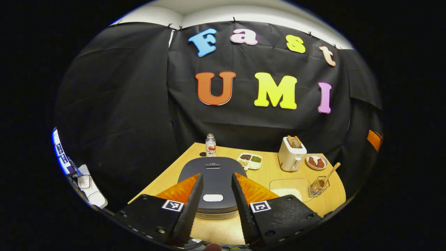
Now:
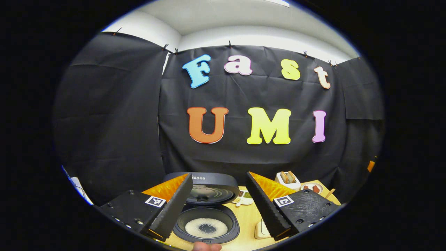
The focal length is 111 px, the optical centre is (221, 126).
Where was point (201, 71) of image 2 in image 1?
[207, 42]
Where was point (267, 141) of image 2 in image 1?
[274, 104]
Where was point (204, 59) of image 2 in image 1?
[209, 32]
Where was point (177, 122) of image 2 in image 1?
[186, 87]
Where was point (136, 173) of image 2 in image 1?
[147, 141]
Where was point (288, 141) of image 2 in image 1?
[294, 107]
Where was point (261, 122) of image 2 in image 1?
[267, 86]
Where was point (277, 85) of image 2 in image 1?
[282, 55]
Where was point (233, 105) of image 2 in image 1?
[240, 69]
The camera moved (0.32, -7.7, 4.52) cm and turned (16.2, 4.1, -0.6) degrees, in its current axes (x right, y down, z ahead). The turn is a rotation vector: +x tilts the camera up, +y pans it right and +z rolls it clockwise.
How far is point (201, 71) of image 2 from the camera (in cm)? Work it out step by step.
In image 1: (207, 42)
Lens distortion: too large to triangulate
Depth by eye ≈ 81.1 cm
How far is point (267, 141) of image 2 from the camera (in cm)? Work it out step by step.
In image 1: (274, 104)
Lens distortion: too large to triangulate
Depth by eye ≈ 73.4 cm
